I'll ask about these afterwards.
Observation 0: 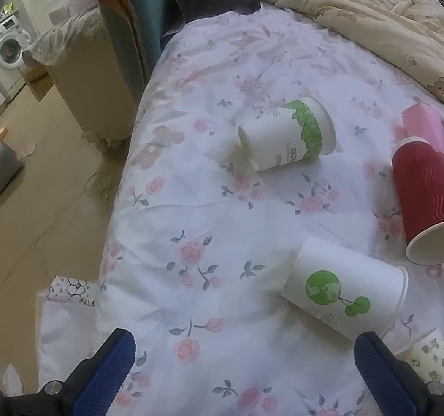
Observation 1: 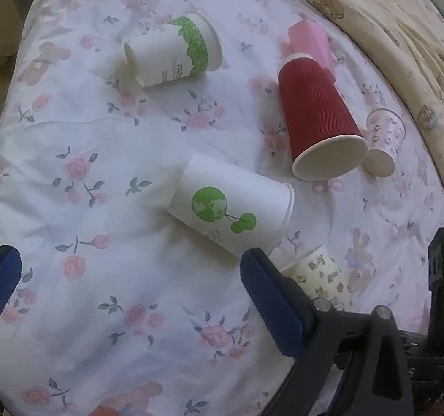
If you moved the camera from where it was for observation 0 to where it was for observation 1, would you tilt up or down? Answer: down
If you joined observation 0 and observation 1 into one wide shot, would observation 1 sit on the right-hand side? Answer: yes
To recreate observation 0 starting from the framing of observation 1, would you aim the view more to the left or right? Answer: left
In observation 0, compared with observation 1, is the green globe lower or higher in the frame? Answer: lower
